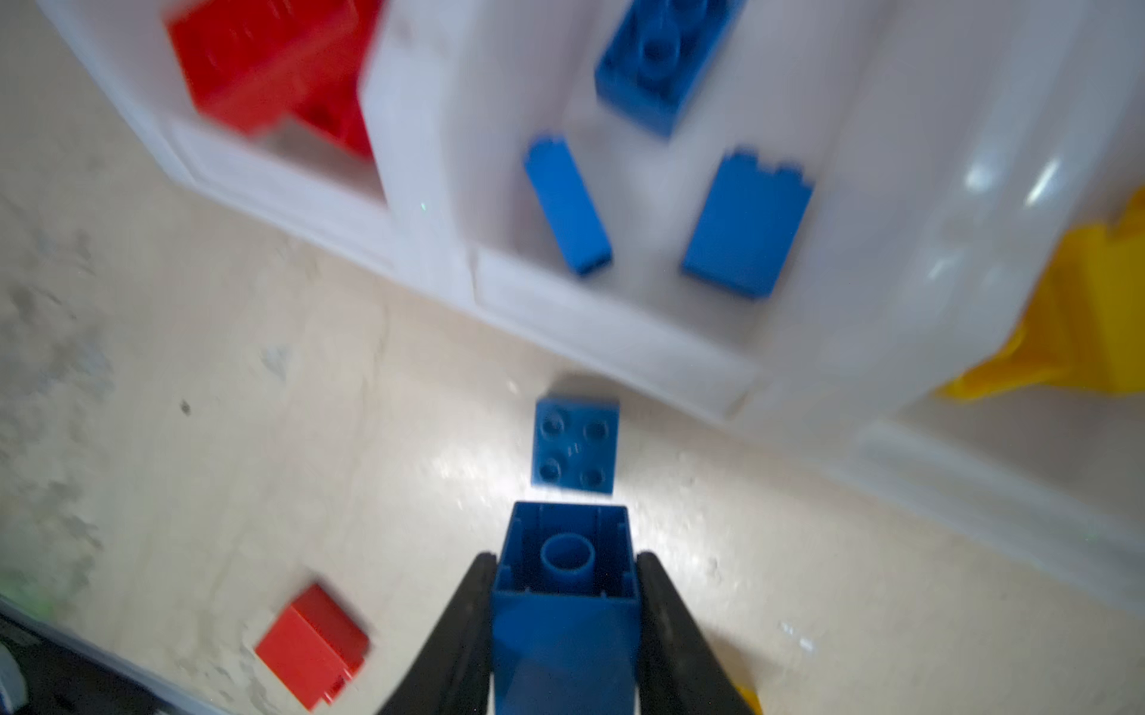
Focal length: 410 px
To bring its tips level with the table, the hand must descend 7.8 cm.
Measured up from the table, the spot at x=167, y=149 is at 4.2 cm.
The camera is 16.8 cm above the table.
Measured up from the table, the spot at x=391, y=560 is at 0.0 cm.
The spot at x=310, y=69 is 4.2 cm above the table.
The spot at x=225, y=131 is 4.2 cm above the table.
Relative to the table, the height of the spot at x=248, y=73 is 4.9 cm.
